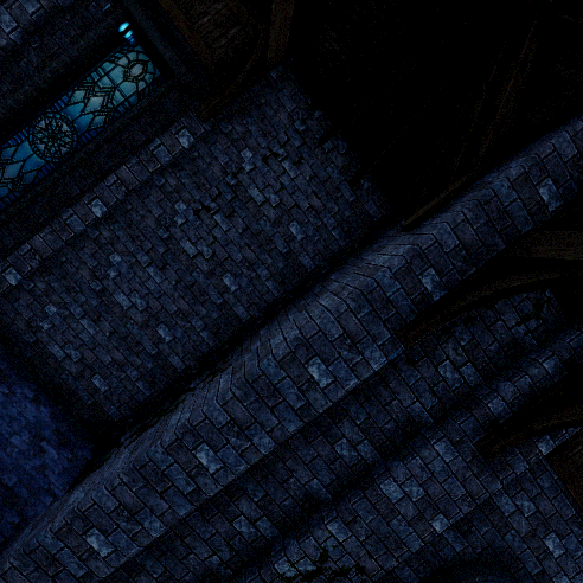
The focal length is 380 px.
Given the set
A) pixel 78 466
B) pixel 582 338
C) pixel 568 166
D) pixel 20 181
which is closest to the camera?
pixel 568 166

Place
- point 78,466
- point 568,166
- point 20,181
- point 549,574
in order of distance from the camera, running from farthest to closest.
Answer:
point 20,181 → point 78,466 → point 549,574 → point 568,166

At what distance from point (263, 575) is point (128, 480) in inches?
73.7

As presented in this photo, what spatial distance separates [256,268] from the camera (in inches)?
277

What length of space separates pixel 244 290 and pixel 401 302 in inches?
146

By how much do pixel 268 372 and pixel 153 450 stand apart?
145cm

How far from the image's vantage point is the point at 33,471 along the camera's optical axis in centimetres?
554

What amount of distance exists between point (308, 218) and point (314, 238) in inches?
15.2

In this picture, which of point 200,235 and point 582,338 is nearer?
point 582,338

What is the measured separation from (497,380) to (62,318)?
6960mm

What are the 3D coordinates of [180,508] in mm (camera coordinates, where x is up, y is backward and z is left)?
(-2331, -4005, 1193)

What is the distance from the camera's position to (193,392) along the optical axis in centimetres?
605

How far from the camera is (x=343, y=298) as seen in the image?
13.2ft

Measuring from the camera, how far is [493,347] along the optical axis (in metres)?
4.47

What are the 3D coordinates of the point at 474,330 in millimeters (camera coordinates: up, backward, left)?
(-440, -4410, -2086)

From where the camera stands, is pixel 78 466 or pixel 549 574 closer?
pixel 549 574

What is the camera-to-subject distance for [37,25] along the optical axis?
619 cm

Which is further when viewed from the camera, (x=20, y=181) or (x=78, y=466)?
(x=20, y=181)

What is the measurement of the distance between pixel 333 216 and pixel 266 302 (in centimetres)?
204

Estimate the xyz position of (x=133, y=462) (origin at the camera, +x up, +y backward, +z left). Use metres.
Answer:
(-1.80, -3.91, 1.67)

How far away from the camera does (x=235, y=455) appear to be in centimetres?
399

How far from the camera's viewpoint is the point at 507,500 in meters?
4.76

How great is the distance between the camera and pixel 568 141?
393cm
